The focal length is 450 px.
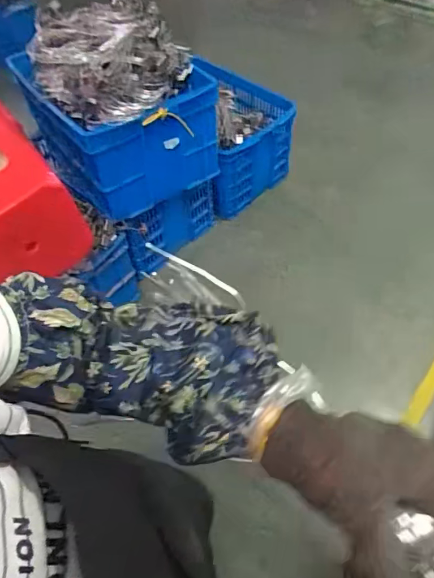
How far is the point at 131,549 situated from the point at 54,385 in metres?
0.130

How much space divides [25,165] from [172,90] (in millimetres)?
437

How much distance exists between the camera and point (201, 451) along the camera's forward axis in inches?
12.80

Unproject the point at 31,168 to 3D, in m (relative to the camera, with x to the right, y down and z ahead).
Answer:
(-0.418, -0.275, 1.031)

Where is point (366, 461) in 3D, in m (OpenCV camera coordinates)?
(0.094, 0.107, 0.287)

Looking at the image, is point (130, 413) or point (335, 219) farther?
point (335, 219)

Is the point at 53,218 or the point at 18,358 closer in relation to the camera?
the point at 18,358

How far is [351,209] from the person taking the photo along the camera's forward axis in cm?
197.0

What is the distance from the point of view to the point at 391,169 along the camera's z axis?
76.91 inches

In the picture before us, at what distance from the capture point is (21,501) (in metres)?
0.234

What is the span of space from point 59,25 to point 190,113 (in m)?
0.417

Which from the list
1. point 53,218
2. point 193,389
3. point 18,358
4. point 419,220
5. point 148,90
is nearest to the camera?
point 18,358

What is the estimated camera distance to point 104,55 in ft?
3.893

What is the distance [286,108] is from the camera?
1674 millimetres

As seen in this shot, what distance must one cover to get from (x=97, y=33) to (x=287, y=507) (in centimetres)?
131.4

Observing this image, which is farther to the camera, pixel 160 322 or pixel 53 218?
pixel 53 218

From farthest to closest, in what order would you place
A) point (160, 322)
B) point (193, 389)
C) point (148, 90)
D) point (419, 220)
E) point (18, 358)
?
point (419, 220), point (148, 90), point (160, 322), point (193, 389), point (18, 358)

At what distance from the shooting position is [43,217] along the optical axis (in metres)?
1.030

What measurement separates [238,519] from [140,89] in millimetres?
1111

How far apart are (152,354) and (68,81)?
41.09 inches

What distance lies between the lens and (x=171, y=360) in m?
0.361

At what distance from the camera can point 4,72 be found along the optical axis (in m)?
2.341

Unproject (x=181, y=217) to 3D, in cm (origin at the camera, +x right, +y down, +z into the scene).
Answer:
(-11.8, -24.5, 153.3)
